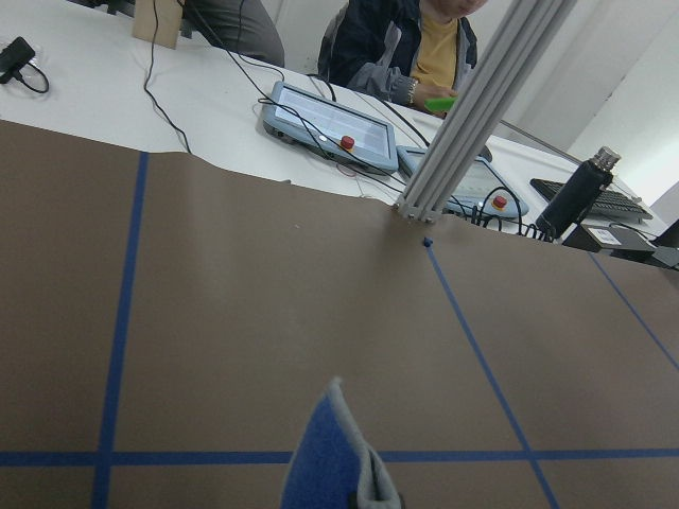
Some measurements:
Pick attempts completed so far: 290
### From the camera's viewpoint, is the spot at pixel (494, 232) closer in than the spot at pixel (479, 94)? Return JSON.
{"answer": false}

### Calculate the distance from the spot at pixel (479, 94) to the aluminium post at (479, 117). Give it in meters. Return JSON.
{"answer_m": 0.03}

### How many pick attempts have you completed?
I have completed 290 pick attempts.

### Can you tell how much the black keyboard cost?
No, I can't tell its price from the photo.

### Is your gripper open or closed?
I can't tell, because my gripper's fingers aren't clearly visible in this view.

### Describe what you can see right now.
I see a brown surface marked with blue lines, a blue and grey object close to me, and behind them a white table with two tablet-like devices with red buttons, cables, a black bottle, a keyboard and a person in a yellow top, with a metal post in front.

